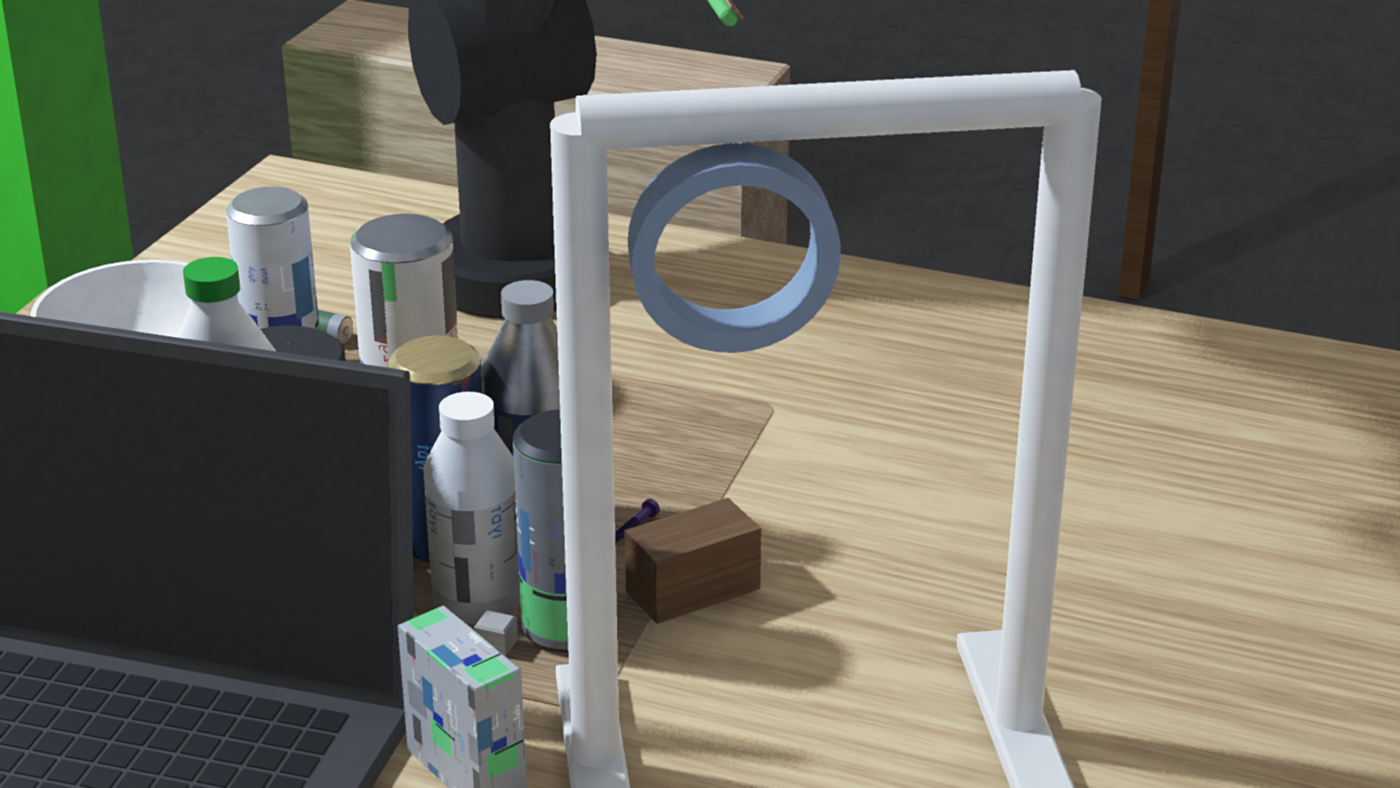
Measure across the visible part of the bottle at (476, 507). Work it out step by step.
Actual span ≈ 5.0 cm
Opposite edges: (426, 510), (515, 505)
Span in pixels = √((515 − 426)² + (510 − 505)²) = 89 px
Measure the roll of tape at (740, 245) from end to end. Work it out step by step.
Actual span ≈ 9.5 cm
Opposite edges: (632, 273), (834, 222)
Span in pixels = √((834 − 632)² + (273 − 222)²) = 208 px
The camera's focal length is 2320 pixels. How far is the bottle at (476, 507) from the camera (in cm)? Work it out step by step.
Distance = focal length × actual span / span in pixels = 2320 × 5.0 / 89 = 130.3 cm
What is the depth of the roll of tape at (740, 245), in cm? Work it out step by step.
Distance = focal length × actual span / span in pixels = 2320 × 9.5 / 208 = 106.0 cm
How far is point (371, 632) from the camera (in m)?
1.242
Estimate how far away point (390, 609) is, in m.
1.234
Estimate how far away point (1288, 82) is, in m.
4.428
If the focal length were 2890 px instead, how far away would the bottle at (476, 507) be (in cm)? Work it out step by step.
Distance = focal length × actual span / span in pixels = 2890 × 5.0 / 89 = 162.4 cm
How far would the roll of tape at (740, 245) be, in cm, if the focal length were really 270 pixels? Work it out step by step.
Distance = focal length × actual span / span in pixels = 270 × 9.5 / 208 = 12.3 cm
